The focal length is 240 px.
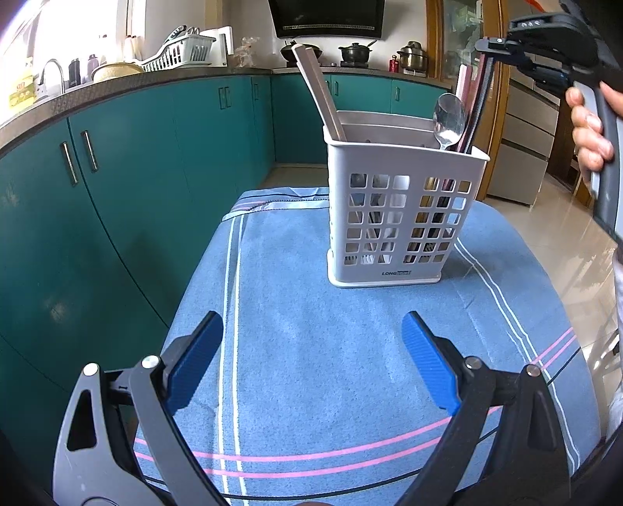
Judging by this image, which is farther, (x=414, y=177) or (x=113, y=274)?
(x=113, y=274)

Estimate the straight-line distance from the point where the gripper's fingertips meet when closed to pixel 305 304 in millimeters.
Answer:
113

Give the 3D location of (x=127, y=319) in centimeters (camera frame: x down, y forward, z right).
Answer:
(19.3, 47.7, -49.0)

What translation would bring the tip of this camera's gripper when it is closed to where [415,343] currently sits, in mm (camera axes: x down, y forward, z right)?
(8, -37, 46)

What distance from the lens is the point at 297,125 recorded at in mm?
1580

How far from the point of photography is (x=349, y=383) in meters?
0.175

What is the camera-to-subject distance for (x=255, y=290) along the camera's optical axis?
25.5 cm

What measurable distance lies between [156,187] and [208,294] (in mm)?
522

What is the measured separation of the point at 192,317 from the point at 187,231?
640mm

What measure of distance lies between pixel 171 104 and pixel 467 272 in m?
0.844

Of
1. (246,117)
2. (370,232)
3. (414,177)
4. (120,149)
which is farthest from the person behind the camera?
(246,117)

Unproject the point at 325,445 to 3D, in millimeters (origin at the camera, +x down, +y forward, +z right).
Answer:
(147, 132, 10)

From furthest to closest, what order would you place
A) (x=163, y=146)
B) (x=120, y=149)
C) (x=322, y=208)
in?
(x=163, y=146)
(x=120, y=149)
(x=322, y=208)

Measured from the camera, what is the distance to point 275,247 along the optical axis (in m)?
0.306

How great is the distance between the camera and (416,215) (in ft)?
0.643

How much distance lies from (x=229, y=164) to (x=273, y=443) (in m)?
1.106

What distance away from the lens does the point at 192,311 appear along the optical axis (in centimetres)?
22.9

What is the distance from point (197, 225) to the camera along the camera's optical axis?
0.831m

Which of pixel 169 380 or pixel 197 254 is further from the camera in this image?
pixel 197 254

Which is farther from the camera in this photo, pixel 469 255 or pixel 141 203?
pixel 141 203

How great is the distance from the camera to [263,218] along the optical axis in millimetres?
353

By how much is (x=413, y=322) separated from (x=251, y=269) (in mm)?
216

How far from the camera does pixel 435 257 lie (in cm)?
23.2

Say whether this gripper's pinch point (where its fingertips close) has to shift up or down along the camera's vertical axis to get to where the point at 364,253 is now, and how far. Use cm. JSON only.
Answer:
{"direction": "up", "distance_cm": 2.8}

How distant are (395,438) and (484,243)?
309 millimetres

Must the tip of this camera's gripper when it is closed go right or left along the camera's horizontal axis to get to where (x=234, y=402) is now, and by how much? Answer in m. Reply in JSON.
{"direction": "left", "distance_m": 0.063}

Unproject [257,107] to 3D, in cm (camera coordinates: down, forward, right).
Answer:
(-84.4, 124.5, -32.7)
